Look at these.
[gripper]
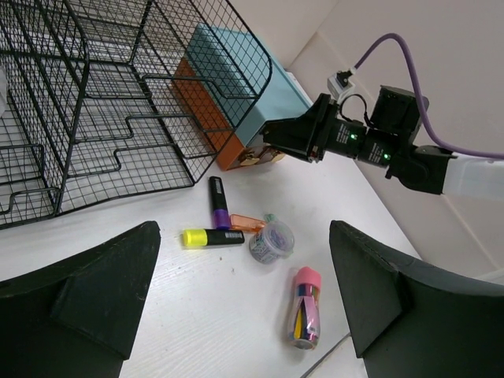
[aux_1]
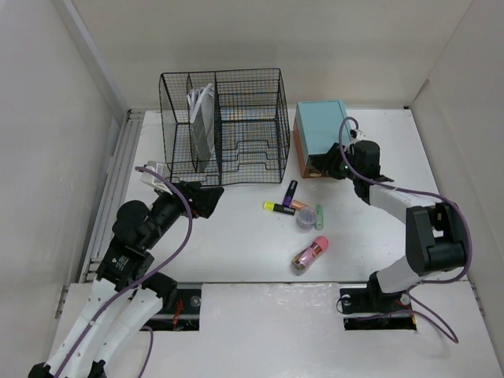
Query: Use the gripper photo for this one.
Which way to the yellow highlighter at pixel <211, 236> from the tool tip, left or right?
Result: Left
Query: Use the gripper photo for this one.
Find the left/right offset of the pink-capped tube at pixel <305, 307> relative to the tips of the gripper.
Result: Right by 85 millimetres
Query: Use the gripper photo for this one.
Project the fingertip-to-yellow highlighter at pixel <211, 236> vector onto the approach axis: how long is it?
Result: 168 millimetres
